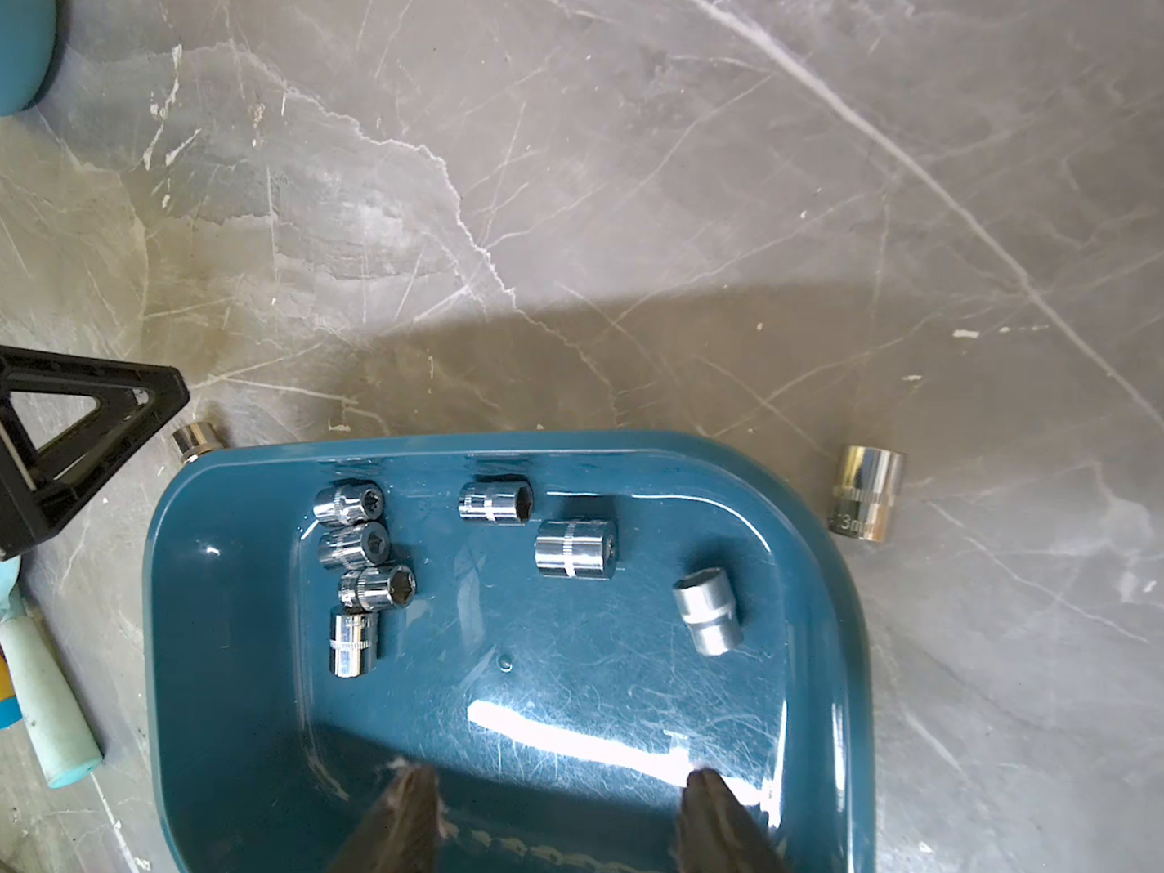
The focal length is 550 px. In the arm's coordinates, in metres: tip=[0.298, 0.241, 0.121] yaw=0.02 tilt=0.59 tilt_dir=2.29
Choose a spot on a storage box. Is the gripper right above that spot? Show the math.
Storage box: at (222, 585)
Going straight down, the gripper lands at: (668, 627)
Error right in the image ~ -0.179 m
Error up in the image ~ 0.007 m
Image right, in the arm's axes = (cos(yaw), sin(yaw)) = (cos(0.02), sin(0.02)) = (1.000, 0.020)
Image up, in the arm's axes = (-sin(yaw), cos(yaw)) = (-0.020, 1.000)
Move = error right * image right + error up * image up = -0.179 * (1.000, 0.020) + 0.007 * (-0.020, 1.000) = (-0.179, 0.003) m
Target = tip + move = (0.298, 0.241) + (-0.179, 0.003) = (0.119, 0.244) m
Length of the move = sqrt((-0.179)**2 + 0.003**2) = 0.179 m
Lined up (within 0.02 m)? 0.179 >= 0.02, so no
